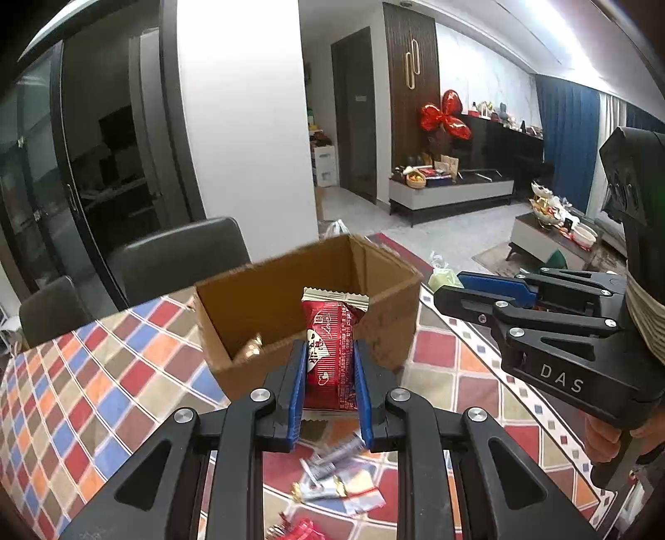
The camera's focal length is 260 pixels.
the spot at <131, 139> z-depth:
2.07 m
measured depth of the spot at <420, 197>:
2.13 m
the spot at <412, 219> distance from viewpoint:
2.28 m
